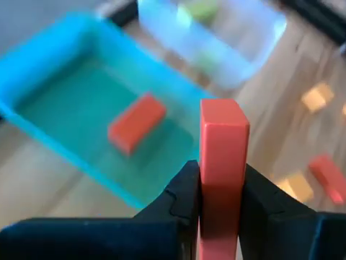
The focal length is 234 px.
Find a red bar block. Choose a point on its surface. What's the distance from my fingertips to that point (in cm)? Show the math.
Where the fingertips would meet: pixel (216, 173), depth ≈ 11.0 cm
Red bar block: pixel (222, 144), depth ≈ 7.5 cm
Forward = object depth − fingertip depth = 7.5 − 11.0 = -3.5 cm
Right of the fingertips ≈ -0.1 cm
Down from the fingertips ≈ -1.5 cm
Straight-line distance = √(forward² + right² + down²) = √((-3.5)² + (-0.1)² + (-1.5)²) = 3.8 cm
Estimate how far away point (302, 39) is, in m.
0.445
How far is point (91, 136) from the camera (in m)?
0.250
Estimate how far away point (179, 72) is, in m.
0.322
